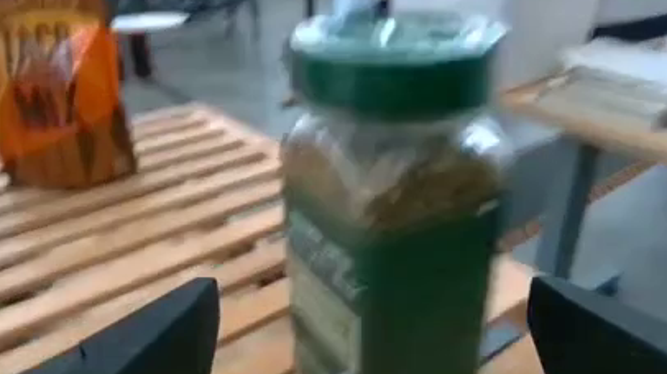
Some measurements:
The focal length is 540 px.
Gripper-to-green-lidded jar alignment offset, please. In m, please. Answer in a sentence.
Answer:
In the wrist camera view, aligning the jaws with the green-lidded jar takes a move of 0.002 m right and 0.015 m up.
Camera-to-green-lidded jar range (m)? Answer in a sentence.
Answer:
The green-lidded jar appears at a camera distance of 0.106 m.
